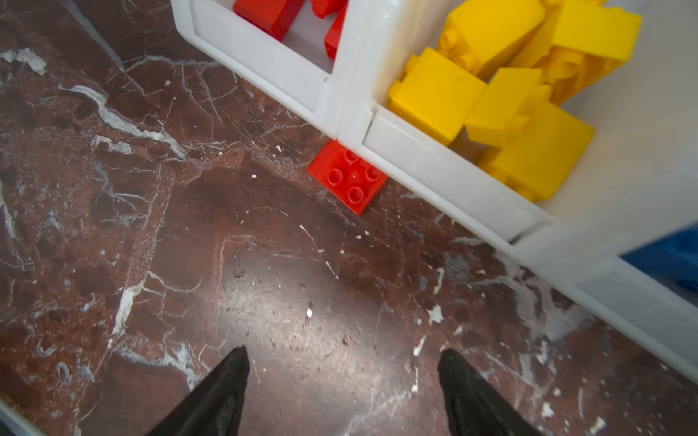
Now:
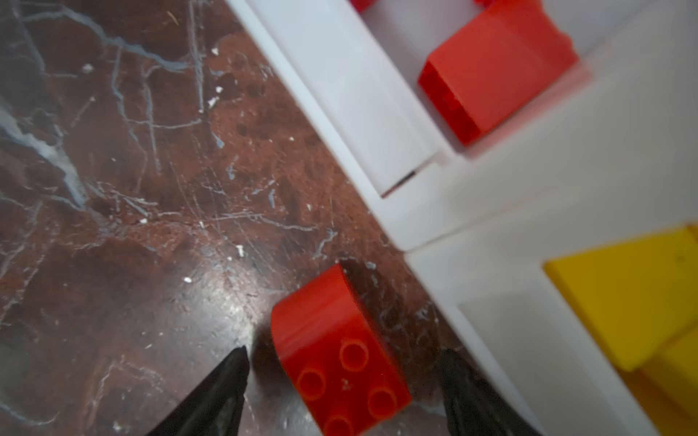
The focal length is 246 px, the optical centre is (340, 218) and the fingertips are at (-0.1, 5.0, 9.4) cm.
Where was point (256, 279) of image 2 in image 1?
[292, 161]
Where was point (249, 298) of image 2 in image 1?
[291, 173]
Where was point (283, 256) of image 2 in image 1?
[304, 142]
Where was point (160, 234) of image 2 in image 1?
[231, 156]
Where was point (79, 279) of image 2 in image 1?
[193, 199]
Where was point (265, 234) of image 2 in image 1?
[290, 134]
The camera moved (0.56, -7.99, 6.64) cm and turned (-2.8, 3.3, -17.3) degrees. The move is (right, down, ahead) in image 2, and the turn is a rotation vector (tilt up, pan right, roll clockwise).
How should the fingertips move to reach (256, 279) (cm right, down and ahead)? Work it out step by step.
In image 1: (292, 161)
Lens distortion: small
Corrected for the turn = (292, 161) rotated by (2.8, -3.3, 17.3) degrees = (298, 133)
Disparity in y = 133 − 279 = -146 px
Pixels from centre = 133 − 218 = -85 px
Depth = (focal length × move down − pixels from centre × move ahead) / disparity = (246 × (-7.99) − (-85) × 6.64) / (-146) = (-1965.54 − (-564.4)) / (-146) = -1401.14 / (-146) = 9.6 cm
Right of the camera ≈ -3.3 cm
Down from the camera ≈ 2.2 cm
Offset = (right, down, depth) − fingertips = (-3.3, 2.2, 9.6) − (-0.1, 5.0, 9.4) = (-3.2, -2.8, 0.2) cm
Would the fingertips close on that exact spot? no
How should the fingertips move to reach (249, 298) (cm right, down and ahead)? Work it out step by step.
In image 1: (291, 173)
Lens distortion: small
Corrected for the turn = (291, 173) rotated by (2.8, -3.3, 17.3) degrees = (294, 145)
Disparity in y = 145 − 298 = -153 px
Pixels from centre = 145 − 218 = -73 px
Depth = (focal length × move down − pixels from centre × move ahead) / disparity = (246 × (-7.99) − (-73) × 6.64) / (-153) = (-1965.54 − (-484.72)) / (-153) = -1480.82 / (-153) = 9.7 cm
Right of the camera ≈ -3.6 cm
Down from the camera ≈ 2.9 cm
Offset = (right, down, depth) − fingertips = (-3.6, 2.9, 9.7) − (-0.1, 5.0, 9.4) = (-3.5, -2.1, 0.3) cm
Would the fingertips close on that exact spot? maybe
